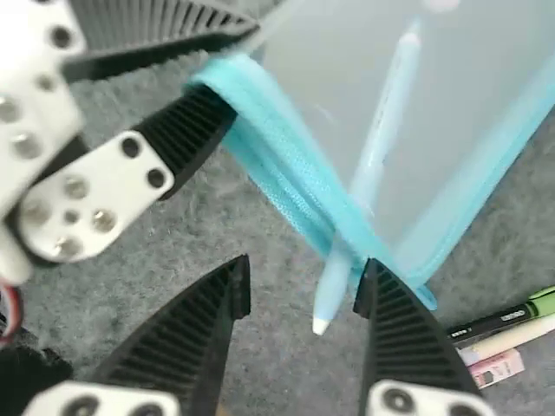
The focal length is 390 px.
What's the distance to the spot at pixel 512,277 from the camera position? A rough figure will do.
27cm
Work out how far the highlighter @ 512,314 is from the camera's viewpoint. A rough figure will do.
27cm
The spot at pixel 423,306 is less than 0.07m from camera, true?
no
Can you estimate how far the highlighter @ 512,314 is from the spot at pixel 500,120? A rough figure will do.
13cm
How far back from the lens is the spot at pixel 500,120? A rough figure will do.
24cm
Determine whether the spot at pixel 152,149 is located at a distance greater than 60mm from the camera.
yes
